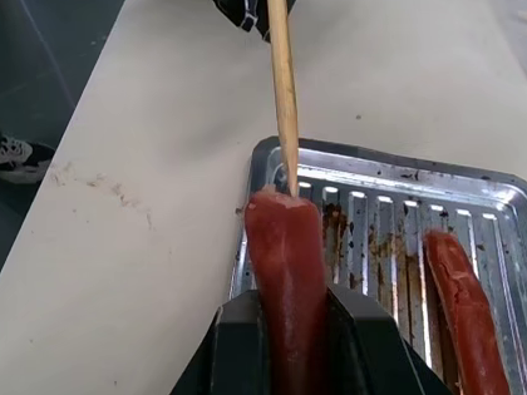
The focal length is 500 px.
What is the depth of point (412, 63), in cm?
29.2
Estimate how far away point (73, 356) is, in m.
0.17
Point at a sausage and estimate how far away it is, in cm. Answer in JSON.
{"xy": [468, 315], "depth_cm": 18.7}
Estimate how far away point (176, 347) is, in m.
0.18
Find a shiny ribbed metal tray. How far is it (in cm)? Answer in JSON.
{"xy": [379, 200], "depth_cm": 22.6}
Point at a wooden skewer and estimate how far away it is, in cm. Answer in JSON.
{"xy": [281, 62], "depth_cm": 13.1}
